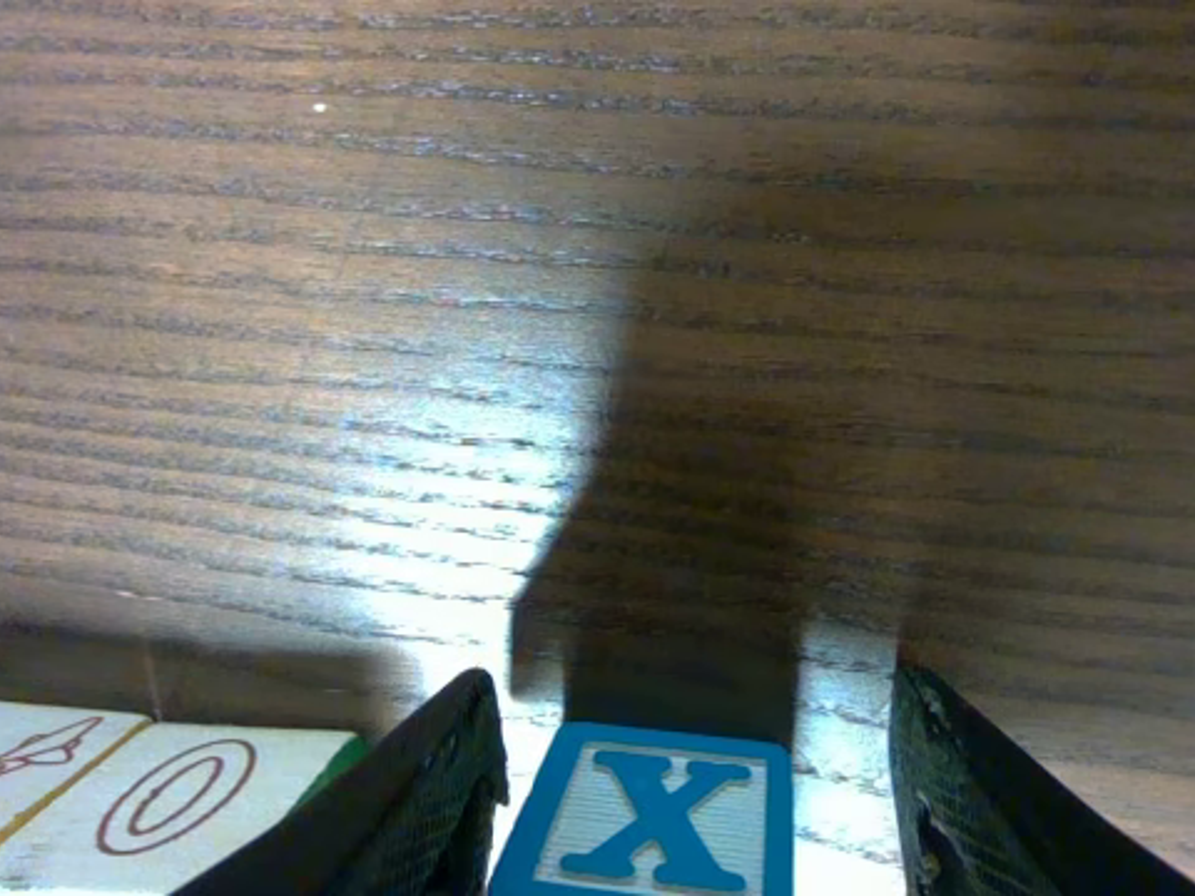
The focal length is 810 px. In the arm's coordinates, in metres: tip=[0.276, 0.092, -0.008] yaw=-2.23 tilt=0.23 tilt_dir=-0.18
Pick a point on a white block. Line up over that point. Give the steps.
White block: at (197, 785)
Going straight down, the gripper lands at: (683, 741)
Offset right in the picture ~ -0.059 m
Offset up in the picture ~ -0.008 m
Picture right, in the arm's axes = (cos(yaw), sin(yaw)) = (cos(-2.23), sin(-2.23)) = (-0.612, -0.790)
Picture up, in the arm's axes = (-sin(yaw), cos(yaw)) = (0.790, -0.612)
Move = offset right * picture right + offset up * picture up = -0.059 * (-0.612, -0.790) + (-0.008) * (0.790, -0.612) = (0.030, 0.052) m
Target = tip + move = (0.276, 0.092) + (0.030, 0.052) = (0.306, 0.144) m
Length of the move = sqrt(0.030**2 + 0.052**2) = 0.060 m
Lined up before moving (within 0.02 m)? 0.060 >= 0.02, so no
